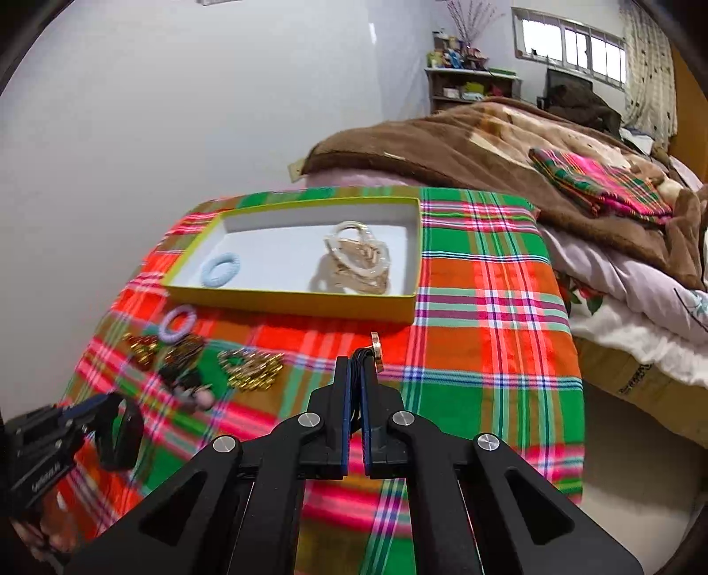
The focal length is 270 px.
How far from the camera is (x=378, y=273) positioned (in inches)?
8.18

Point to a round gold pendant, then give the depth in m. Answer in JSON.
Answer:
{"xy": [377, 349], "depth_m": 0.127}

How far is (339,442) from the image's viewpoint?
0.237 feet

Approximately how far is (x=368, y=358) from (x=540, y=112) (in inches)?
67.94

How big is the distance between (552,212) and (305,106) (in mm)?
1154

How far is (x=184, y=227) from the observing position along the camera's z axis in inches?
16.43

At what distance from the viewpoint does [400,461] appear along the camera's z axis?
0.065 m

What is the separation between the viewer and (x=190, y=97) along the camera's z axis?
63.2 centimetres

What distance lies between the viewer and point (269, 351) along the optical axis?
21.6 centimetres

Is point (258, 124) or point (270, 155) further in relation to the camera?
point (270, 155)

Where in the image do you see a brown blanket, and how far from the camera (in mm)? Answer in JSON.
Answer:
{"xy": [465, 146], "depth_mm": 495}

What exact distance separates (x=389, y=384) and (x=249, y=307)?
0.479 ft

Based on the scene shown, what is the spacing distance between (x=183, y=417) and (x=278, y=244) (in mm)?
223

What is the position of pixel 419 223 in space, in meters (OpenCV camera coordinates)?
(0.067, -0.074, 0.262)

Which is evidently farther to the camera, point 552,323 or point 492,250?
point 492,250

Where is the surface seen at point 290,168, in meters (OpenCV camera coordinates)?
(-0.287, -0.593, 1.134)

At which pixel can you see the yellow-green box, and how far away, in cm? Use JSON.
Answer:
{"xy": [288, 303], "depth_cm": 22.5}

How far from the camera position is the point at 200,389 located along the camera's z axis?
0.191 m

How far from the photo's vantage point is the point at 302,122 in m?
1.058

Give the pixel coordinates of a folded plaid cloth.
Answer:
[602, 185]

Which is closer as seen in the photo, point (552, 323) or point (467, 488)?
point (467, 488)
